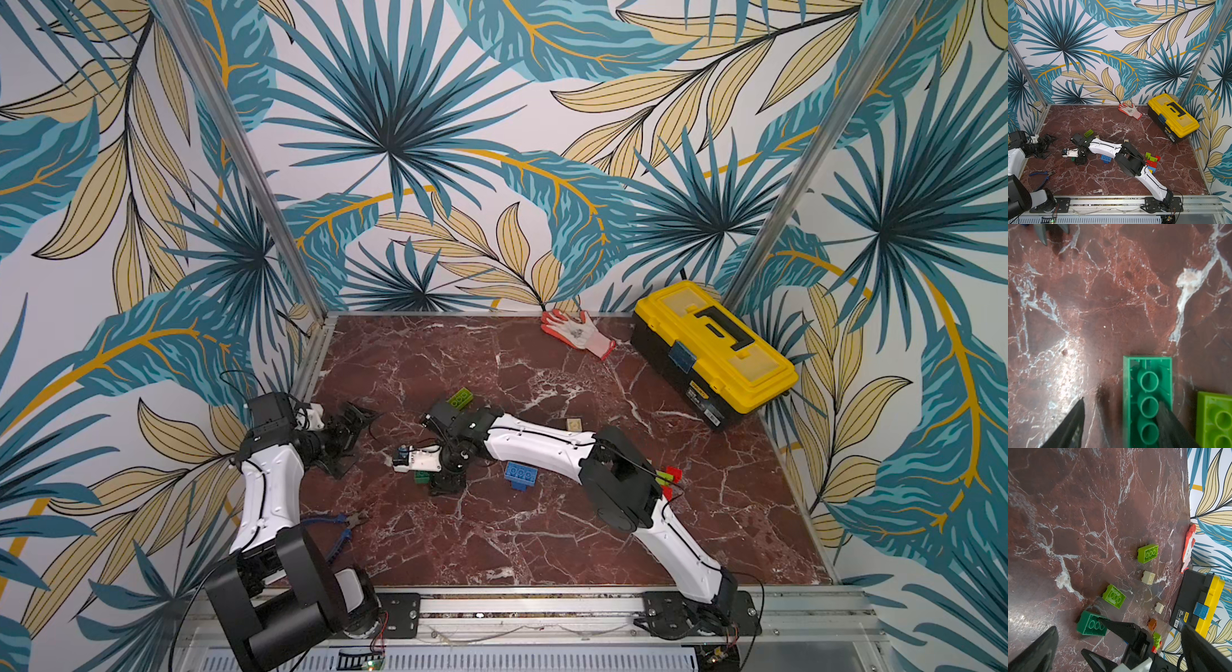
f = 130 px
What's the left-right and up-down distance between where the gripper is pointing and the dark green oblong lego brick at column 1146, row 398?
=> 1.8 centimeters to the right; 1.3 centimeters up
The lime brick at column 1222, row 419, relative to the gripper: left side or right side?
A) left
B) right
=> B)
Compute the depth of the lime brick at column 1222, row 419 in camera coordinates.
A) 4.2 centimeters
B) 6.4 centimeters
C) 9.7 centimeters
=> C)
